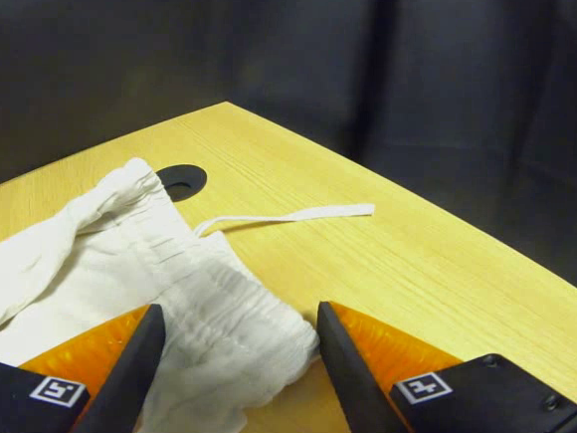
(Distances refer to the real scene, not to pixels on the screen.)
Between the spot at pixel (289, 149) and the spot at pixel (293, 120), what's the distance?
229 mm
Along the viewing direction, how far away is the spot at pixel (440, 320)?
184 mm
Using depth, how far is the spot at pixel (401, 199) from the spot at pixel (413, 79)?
345 mm
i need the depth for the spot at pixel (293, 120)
533 mm
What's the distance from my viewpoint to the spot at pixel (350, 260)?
221 mm
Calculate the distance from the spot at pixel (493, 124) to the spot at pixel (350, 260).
464 mm
